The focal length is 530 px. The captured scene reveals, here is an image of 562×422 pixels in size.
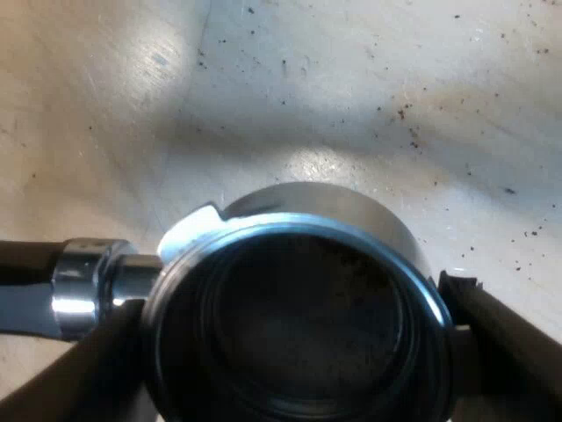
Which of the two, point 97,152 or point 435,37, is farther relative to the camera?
point 97,152

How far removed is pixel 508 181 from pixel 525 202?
0.035 ft

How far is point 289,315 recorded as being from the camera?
0.14m

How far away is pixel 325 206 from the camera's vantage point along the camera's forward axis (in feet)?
0.34

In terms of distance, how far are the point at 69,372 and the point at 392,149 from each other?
171mm

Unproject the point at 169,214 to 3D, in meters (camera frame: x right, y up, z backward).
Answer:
(-0.061, 0.003, -0.275)

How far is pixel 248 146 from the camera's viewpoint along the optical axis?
0.25 meters

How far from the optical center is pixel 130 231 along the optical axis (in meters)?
0.29

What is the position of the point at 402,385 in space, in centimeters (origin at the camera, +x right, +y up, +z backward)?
(2.7, -3.9, -12.7)

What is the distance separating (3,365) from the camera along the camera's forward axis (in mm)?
360

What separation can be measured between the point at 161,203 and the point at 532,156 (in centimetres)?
17.3

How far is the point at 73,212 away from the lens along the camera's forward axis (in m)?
0.30

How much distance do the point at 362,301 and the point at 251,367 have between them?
0.108 ft

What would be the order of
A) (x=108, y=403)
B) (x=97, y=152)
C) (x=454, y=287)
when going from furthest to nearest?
(x=97, y=152)
(x=454, y=287)
(x=108, y=403)

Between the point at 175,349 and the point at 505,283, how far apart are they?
15.8cm

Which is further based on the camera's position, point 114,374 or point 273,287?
point 273,287

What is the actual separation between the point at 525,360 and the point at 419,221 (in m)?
0.15

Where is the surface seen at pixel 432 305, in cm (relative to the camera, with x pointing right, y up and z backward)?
(2.6, -1.5, -9.7)

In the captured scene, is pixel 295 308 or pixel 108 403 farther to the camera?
pixel 295 308

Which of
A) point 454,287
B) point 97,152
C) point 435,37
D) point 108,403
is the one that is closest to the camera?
point 108,403

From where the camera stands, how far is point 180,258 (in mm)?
99

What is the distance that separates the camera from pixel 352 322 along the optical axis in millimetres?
138

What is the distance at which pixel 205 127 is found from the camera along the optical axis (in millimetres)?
253
